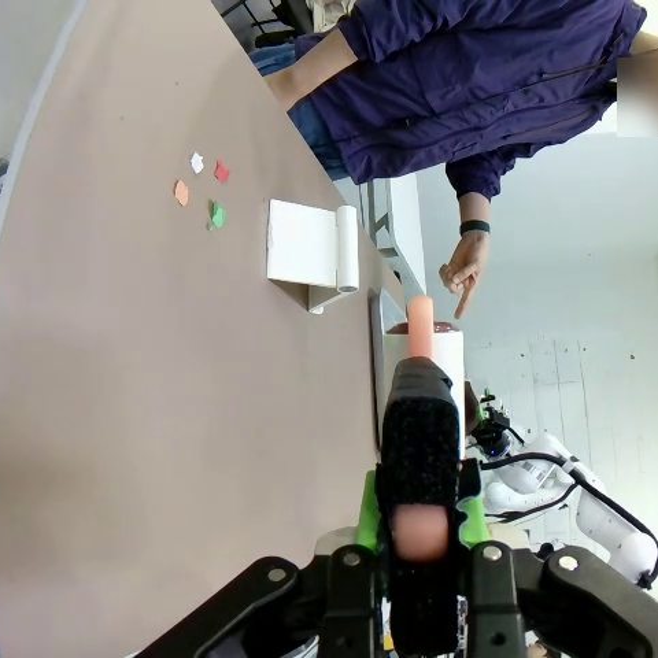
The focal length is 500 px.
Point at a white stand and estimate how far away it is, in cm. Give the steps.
Pixel: (310, 240)
Edge pixels: (267, 257), (357, 257)
Size in the image = 357 - 267 = 90 px
True size ≈ 10.7 cm
Distance from the camera = focal length * true size / size in the image = 500 * 10.7 / 90 = 59.4 cm
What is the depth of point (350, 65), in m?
0.79
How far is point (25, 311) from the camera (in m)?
0.23
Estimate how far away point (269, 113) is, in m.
0.58
